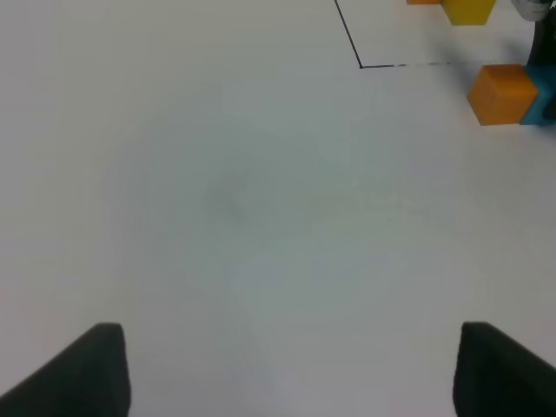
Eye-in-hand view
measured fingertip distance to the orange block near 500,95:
413 mm.
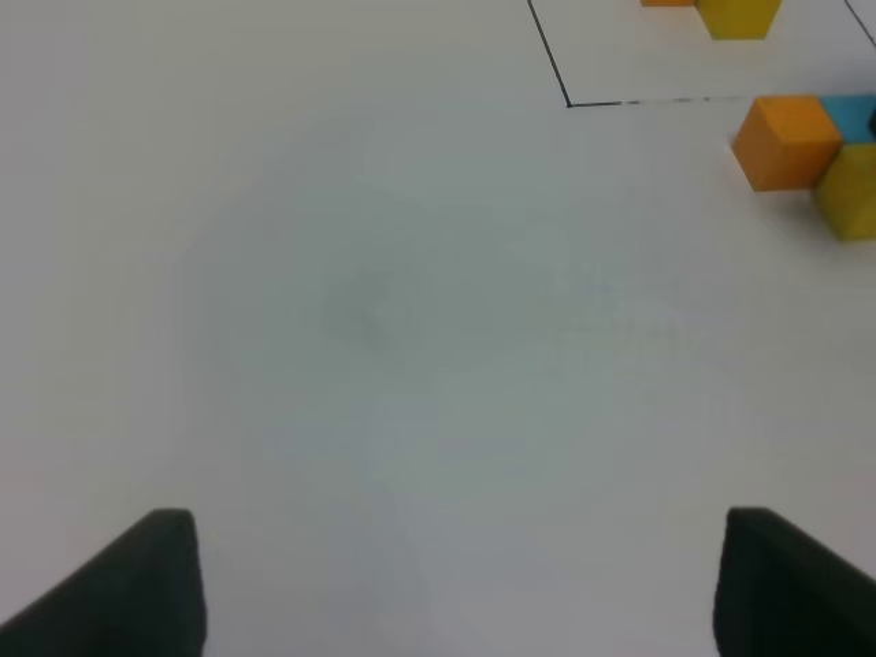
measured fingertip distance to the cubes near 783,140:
412 mm.
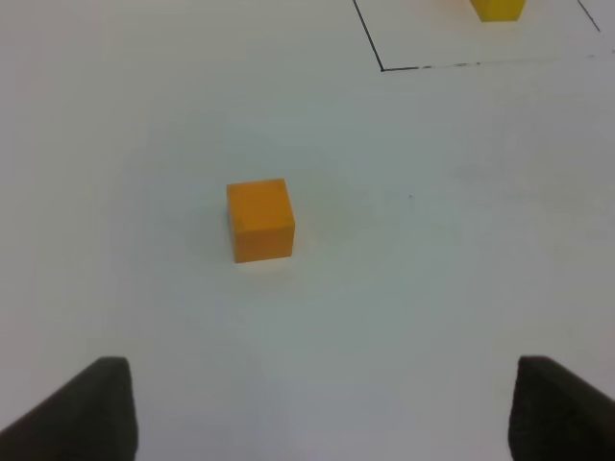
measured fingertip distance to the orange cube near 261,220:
253 mm.
